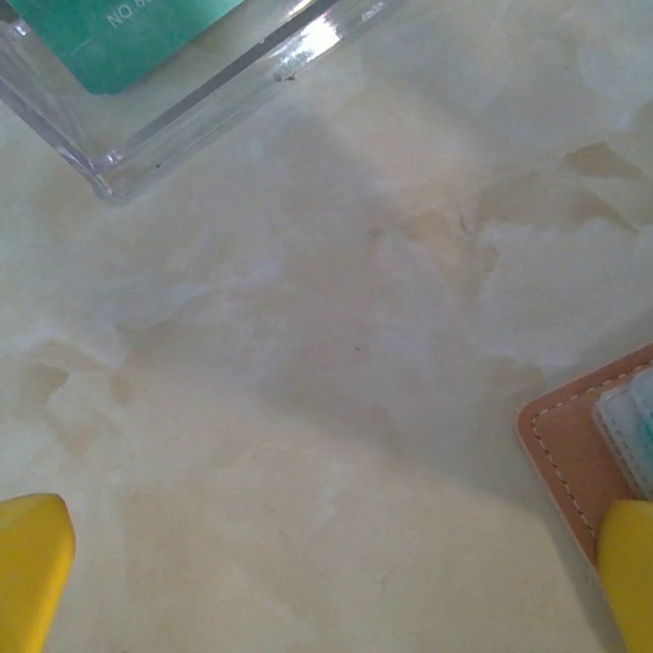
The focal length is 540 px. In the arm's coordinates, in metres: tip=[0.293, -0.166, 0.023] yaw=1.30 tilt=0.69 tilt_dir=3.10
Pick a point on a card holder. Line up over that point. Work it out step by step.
Card holder: pixel (569, 452)
Spot straight below the gripper: (347, 516)
Offset right in the image: about 0.043 m
Offset up in the image: about 0.013 m
Image right, in the arm's axes = (cos(yaw), sin(yaw)) = (cos(1.30), sin(1.30)) = (0.267, 0.964)
Image up, in the arm's axes = (-sin(yaw), cos(yaw)) = (-0.964, 0.267)
Move = offset right * image right + offset up * image up = 0.043 * (0.267, 0.964) + 0.013 * (-0.964, 0.267) = (-0.001, 0.045) m
Goal = tip + move = (0.293, -0.166) + (-0.001, 0.045) = (0.292, -0.121) m
Distance to move = sqrt((-0.001)^2 + 0.045^2) = 0.045 m
Already lined up (within 0.02 m)? 0.045 >= 0.02, so no
